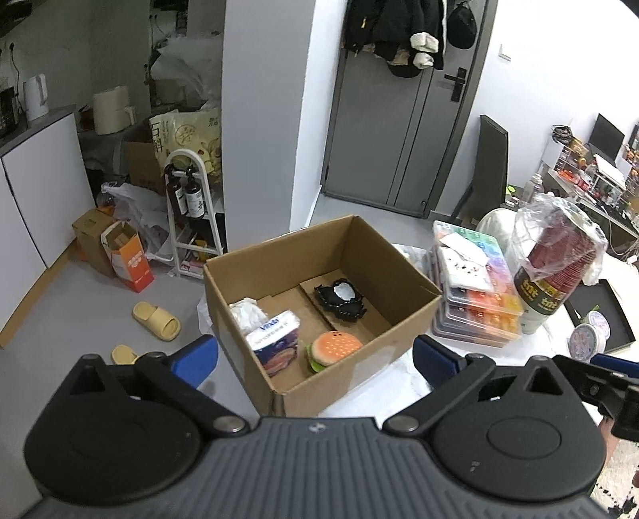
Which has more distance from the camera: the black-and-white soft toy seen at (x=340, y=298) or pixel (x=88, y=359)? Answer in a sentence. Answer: That would be the black-and-white soft toy seen at (x=340, y=298).
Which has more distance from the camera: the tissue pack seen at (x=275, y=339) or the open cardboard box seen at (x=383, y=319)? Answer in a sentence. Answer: That would be the open cardboard box.
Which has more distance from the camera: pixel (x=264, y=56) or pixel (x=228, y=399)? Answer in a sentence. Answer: That would be pixel (x=264, y=56).
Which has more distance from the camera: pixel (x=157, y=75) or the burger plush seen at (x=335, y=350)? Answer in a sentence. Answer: That would be pixel (x=157, y=75).
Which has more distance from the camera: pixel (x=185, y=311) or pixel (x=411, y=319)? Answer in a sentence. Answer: That would be pixel (x=185, y=311).
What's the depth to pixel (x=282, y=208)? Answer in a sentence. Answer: The camera is 99.1 centimetres from pixel (x=282, y=208).
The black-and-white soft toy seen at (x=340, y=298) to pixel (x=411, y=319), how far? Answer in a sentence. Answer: It's about 11.3 centimetres.
